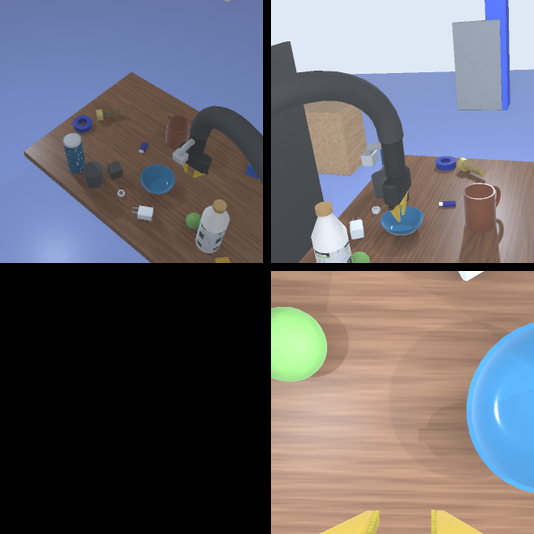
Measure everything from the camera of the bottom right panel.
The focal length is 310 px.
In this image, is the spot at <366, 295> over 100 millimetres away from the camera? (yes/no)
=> yes
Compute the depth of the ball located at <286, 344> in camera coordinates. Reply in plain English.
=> The ball located at <286, 344> is at a depth of 166 millimetres.
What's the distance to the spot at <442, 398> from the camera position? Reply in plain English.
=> The photo places the spot at <442, 398> at a depth of 203 millimetres.
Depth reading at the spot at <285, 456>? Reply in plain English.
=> In camera coordinates, the spot at <285, 456> has a depth of 215 millimetres.
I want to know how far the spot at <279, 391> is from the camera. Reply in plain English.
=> Seen from the camera, the spot at <279, 391> lies at a depth of 211 millimetres.
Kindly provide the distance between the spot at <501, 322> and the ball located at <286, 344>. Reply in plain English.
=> Measured point to point, the spot at <501, 322> and the ball located at <286, 344> are 131 millimetres apart.
